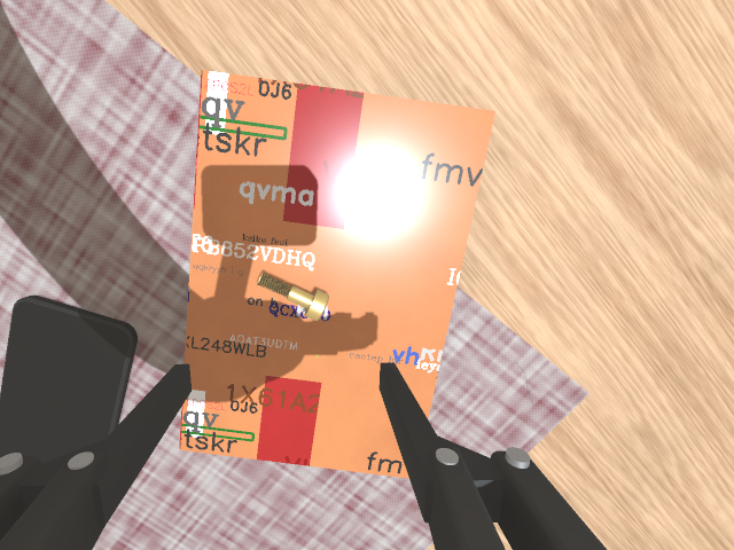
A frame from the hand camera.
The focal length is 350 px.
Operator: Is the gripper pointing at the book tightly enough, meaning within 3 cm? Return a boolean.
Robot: false
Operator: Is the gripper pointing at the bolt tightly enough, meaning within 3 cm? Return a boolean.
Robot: true
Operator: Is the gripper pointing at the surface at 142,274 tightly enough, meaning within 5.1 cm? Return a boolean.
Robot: false
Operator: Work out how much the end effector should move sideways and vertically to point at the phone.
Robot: left: 14.3 cm; down: 4.7 cm
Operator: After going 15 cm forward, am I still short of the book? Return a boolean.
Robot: false
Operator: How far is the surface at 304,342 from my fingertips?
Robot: 7.0 cm
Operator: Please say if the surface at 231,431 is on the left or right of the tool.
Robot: left
